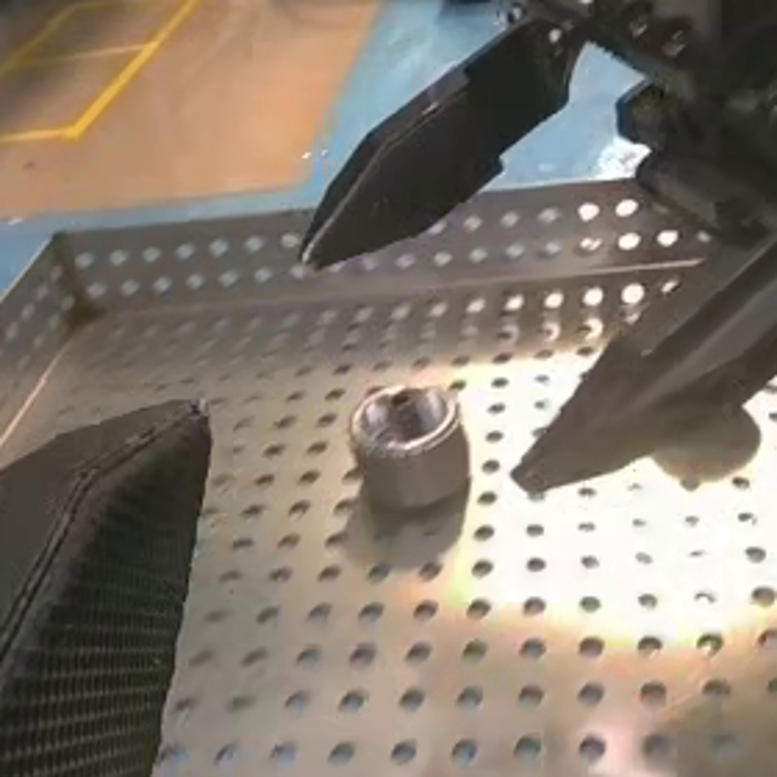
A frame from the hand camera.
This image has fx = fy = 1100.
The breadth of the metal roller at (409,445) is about 32 millimeters.
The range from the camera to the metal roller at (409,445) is 315 millimeters.
